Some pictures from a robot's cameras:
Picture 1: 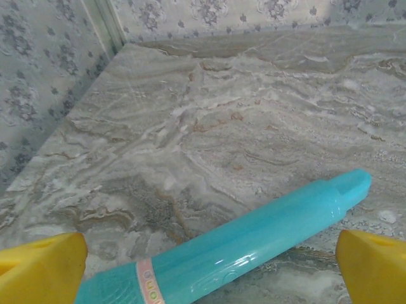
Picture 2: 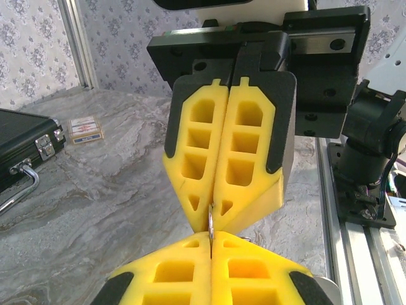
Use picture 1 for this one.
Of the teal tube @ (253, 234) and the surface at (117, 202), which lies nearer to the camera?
teal tube @ (253, 234)
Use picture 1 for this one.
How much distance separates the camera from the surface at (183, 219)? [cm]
21
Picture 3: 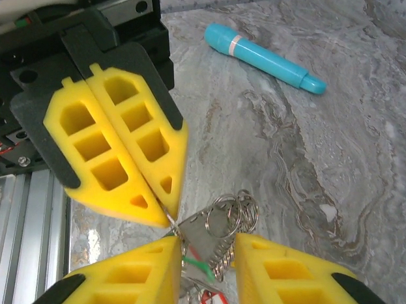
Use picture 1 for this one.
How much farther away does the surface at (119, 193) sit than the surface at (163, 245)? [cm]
4
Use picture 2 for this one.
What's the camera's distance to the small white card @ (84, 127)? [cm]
51
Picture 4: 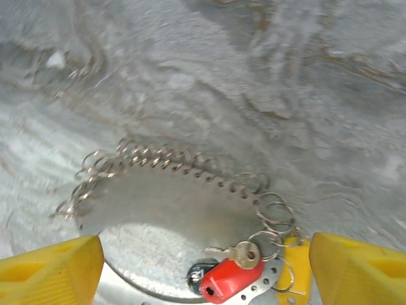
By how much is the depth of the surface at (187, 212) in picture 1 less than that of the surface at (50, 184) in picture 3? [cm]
11
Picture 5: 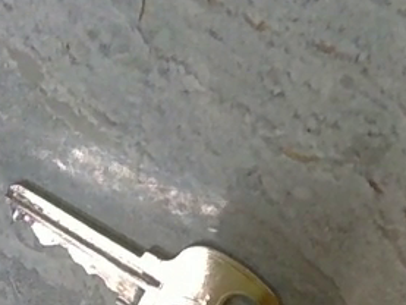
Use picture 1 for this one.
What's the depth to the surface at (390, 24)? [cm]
37
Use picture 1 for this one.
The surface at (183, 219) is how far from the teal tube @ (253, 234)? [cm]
7
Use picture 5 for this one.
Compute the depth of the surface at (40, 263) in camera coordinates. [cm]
11
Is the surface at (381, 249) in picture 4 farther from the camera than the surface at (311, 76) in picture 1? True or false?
false
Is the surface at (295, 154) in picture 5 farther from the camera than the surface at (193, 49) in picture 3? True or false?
false
